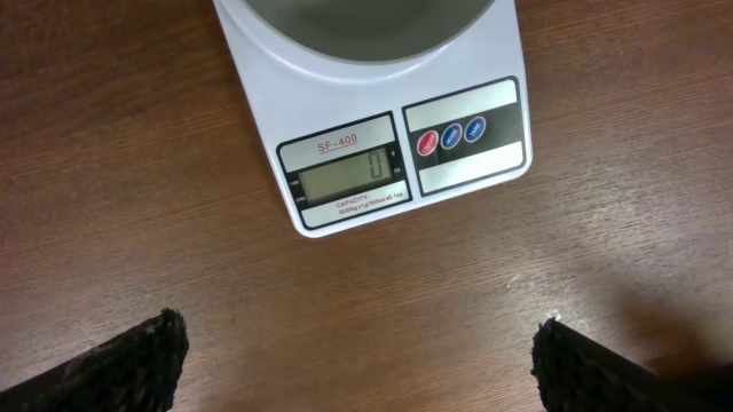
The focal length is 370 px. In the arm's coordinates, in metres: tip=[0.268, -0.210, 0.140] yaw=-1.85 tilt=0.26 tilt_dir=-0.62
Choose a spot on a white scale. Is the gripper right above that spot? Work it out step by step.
White scale: pixel (393, 135)
Going straight down, the gripper lands at: (346, 216)
Error right in the image ~ 0.027 m
Error up in the image ~ 0.048 m
Image right, in the arm's axes = (cos(yaw), sin(yaw)) = (cos(-1.85), sin(-1.85)) = (-0.276, -0.961)
Image up, in the arm's axes = (-sin(yaw), cos(yaw)) = (0.961, -0.276)
Move = error right * image right + error up * image up = 0.027 * (-0.276, -0.961) + 0.048 * (0.961, -0.276) = (0.039, -0.039) m
New position = tip + move = (0.268, -0.210) + (0.039, -0.039) = (0.307, -0.249) m
Length of the move = sqrt(0.039**2 + (-0.039)**2) = 0.055 m
Lined up (within 0.02 m)? 0.055 >= 0.02, so no
